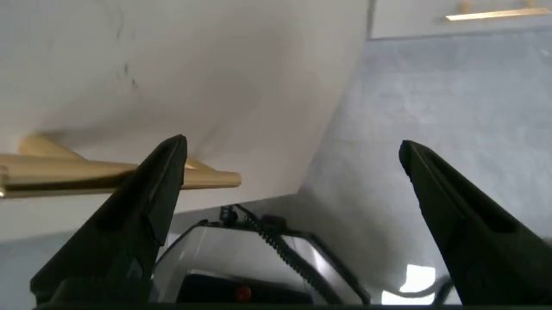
How far does pixel (x=300, y=250) lie from the point of view of this shot? A rough figure will do. Reply in plain English.
Estimated at 492 millimetres.
distance camera pixel (x=297, y=246)
A rough figure will do. Reply in plain English.
Somewhere near 494 millimetres.
How far away from the viewer does pixel (x=534, y=20) sit? A rough figure will do. Reply in plain English.
Looks like 546 millimetres.
What depth does the camera see pixel (x=412, y=81) at? A rough figure will do. Reply in plain English.
It's roughly 697 millimetres from the lens.
How distant is pixel (x=534, y=20) from pixel (x=297, y=246)? A rough figure will do. Reply in plain English.
Roughly 637 millimetres in a straight line.
Camera-to-pixel (x=459, y=76) range? A rough figure will do. Reply in plain English.
Estimated at 669 millimetres.
